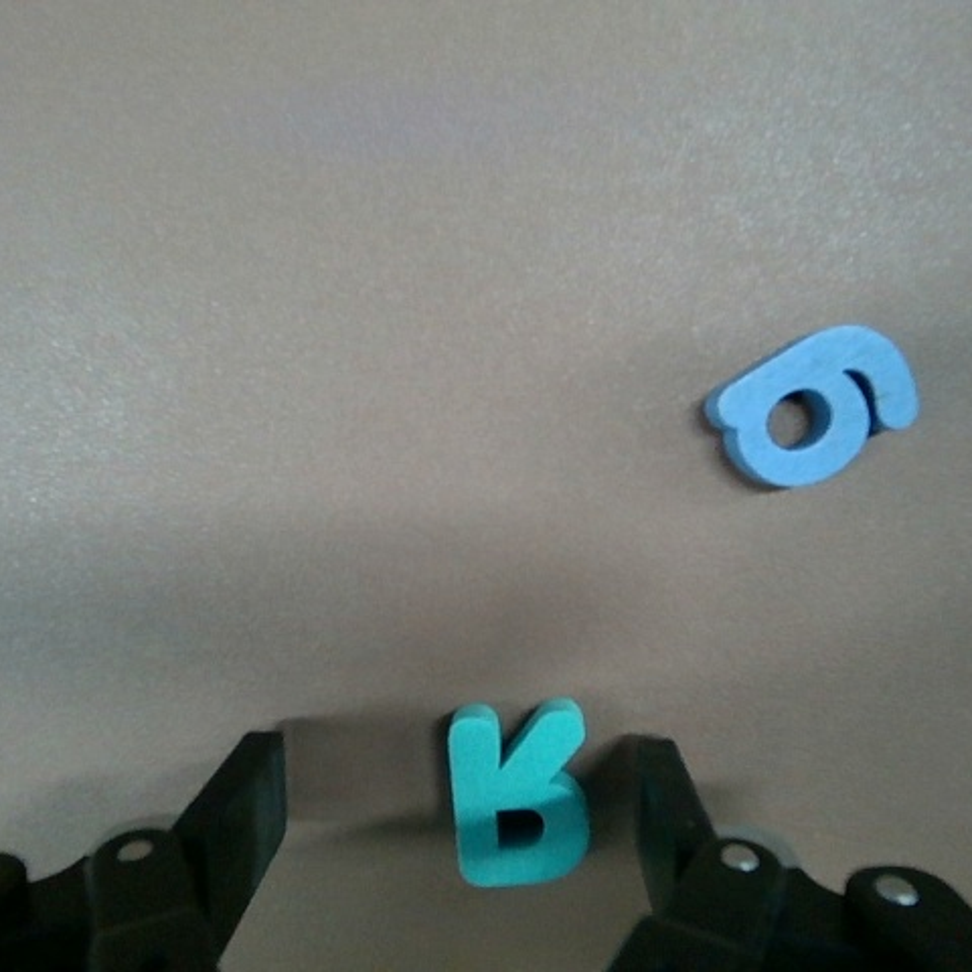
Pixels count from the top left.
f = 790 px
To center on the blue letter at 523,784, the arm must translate right.
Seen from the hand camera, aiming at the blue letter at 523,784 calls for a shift up.
